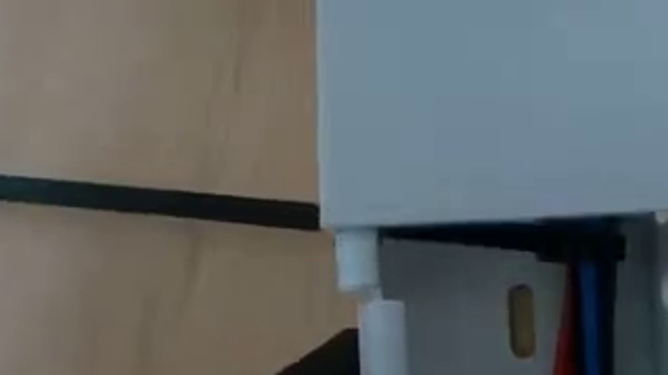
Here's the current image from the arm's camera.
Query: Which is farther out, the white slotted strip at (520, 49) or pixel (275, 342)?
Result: Pixel (275, 342)
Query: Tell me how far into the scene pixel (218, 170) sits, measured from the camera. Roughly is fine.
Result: 14 cm
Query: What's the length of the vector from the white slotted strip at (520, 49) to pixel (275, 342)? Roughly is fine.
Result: 7 cm
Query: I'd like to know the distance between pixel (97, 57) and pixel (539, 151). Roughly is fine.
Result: 10 cm
